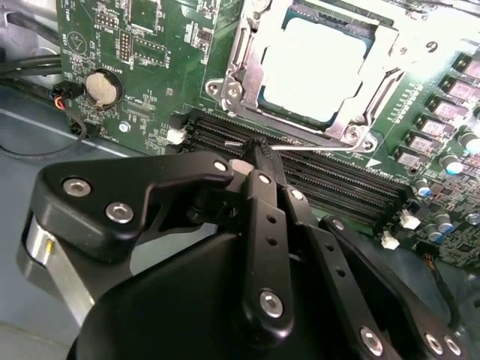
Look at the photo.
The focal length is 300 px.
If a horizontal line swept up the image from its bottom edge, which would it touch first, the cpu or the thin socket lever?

The thin socket lever.

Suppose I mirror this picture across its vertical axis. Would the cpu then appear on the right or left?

Left.

